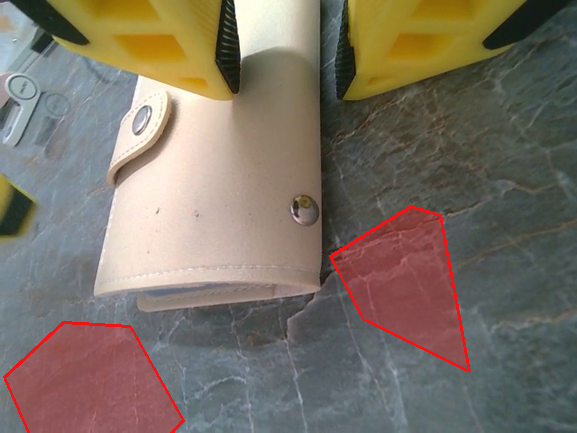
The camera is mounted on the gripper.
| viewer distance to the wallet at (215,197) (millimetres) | 80 |
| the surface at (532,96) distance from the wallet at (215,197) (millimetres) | 65 |
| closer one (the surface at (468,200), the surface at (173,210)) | surface at (468,200) |
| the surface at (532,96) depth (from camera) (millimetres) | 64 |
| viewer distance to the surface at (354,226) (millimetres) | 78 |
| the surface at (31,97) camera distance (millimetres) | 327 |
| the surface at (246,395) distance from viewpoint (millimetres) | 82 |
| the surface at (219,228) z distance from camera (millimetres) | 76 |
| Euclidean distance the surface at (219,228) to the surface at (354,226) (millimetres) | 29 |
